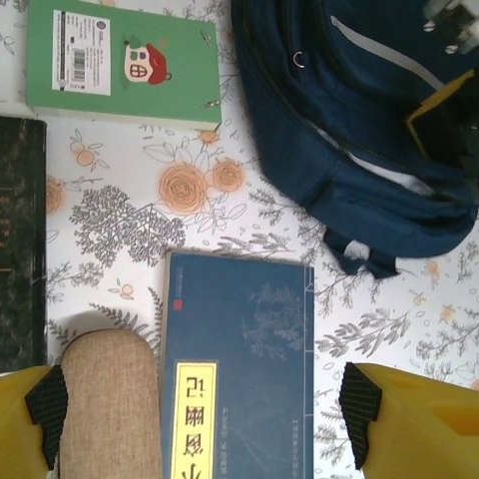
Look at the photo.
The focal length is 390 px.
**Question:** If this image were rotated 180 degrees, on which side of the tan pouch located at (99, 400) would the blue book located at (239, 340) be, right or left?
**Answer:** left

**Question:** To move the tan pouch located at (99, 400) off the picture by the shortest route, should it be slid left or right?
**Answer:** left

